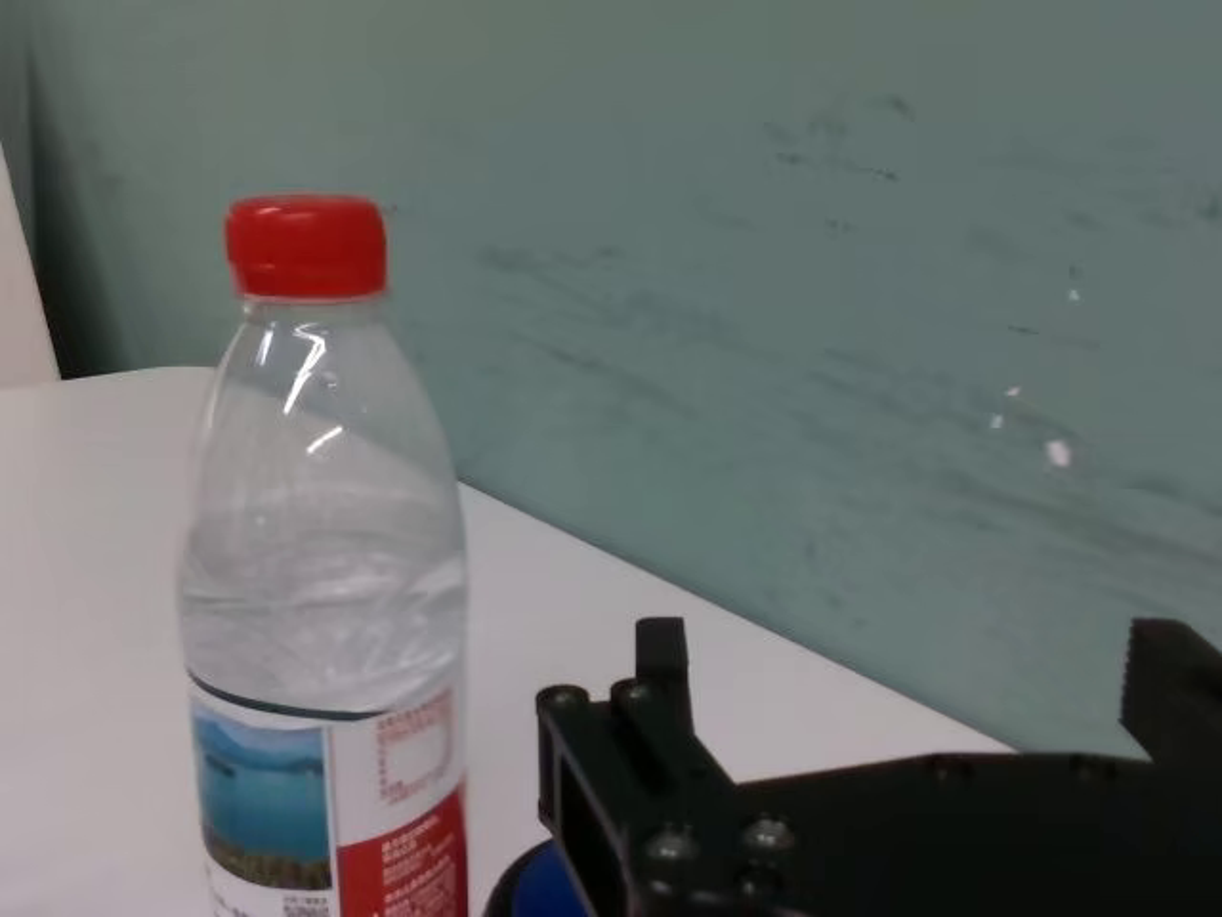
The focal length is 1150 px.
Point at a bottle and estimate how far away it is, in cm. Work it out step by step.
Position in the image: (323, 610)
Endpoints: (182, 555), (464, 555)
Apparent size = 464 - 182 = 282 px
Actual size ≈ 6.0 cm
Distance = focal length · actual size / apparent size = 1150 · 6.0 / 282 = 24.5 cm
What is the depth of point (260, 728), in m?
0.244
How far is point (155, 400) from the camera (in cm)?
86.0
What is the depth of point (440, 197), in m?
0.680
